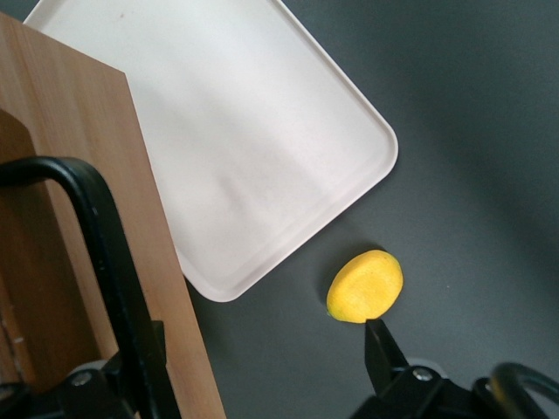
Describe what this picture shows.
A white tray with rounded corners and a yellow lemon lie on a dark grey surface, with a wooden object and a curved black bar at the left and black gripper parts along the bottom edge.
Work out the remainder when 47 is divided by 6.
5
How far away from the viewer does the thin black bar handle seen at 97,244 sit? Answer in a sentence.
Measured from the camera, the thin black bar handle seen at 97,244 is 10.2 cm away.
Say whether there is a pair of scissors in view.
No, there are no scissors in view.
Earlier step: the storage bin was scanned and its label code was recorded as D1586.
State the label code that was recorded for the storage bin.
D1586
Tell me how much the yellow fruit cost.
I can't tell its price from the photo.
